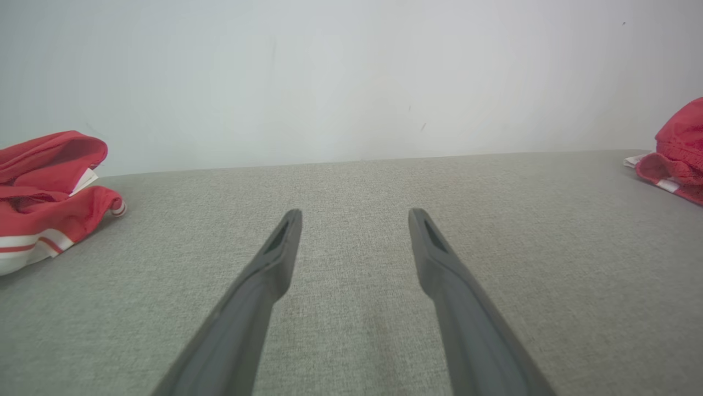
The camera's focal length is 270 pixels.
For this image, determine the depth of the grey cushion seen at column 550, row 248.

21.0 centimetres

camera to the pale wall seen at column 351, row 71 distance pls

45.4 centimetres

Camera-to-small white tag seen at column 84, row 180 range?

22.4 centimetres

